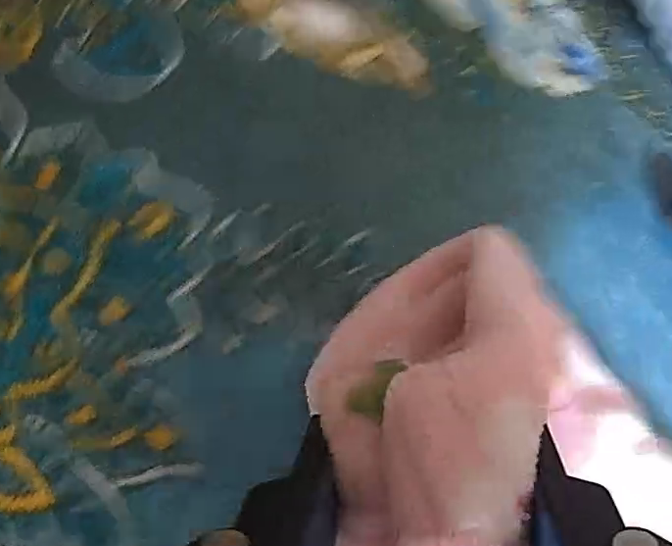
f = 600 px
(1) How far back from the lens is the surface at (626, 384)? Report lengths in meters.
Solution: The camera is 0.282 m from the surface at (626, 384).
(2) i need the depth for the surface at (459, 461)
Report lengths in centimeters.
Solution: Its depth is about 9.8 cm.
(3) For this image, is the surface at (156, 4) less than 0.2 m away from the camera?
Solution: No
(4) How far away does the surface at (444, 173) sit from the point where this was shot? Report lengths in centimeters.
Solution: That's 29.7 cm.
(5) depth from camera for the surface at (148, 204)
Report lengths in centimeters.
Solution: The camera is 20.5 cm from the surface at (148, 204).
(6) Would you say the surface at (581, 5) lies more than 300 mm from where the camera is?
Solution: Yes
